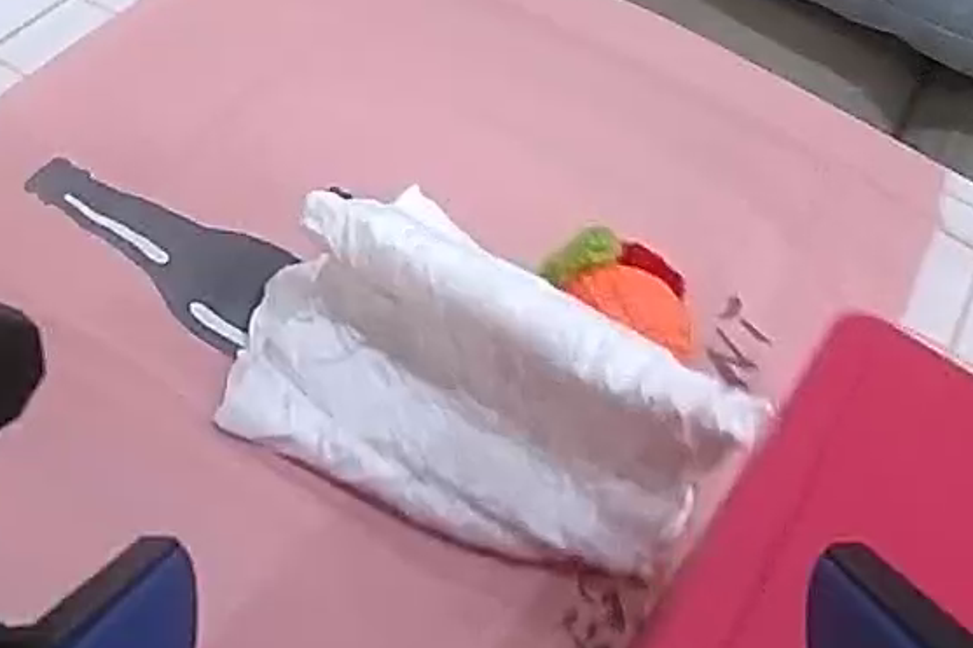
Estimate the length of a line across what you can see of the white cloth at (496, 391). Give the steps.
Physical size ≈ 6.8 cm
Edge pixels: (431, 528), (548, 284)
Size in pixels = √((548 - 431)² + (528 - 284)²) = 271 px
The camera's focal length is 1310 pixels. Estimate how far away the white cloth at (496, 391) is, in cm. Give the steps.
Depth = focal length · physical size / size in pixels = 1310 · 6.8 / 271 = 32.9 cm
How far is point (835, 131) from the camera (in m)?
0.514
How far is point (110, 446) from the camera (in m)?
0.323
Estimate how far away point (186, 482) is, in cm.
32.1
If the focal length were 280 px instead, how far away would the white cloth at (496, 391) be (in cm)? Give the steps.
Depth = focal length · physical size / size in pixels = 280 · 6.8 / 271 = 7.0 cm
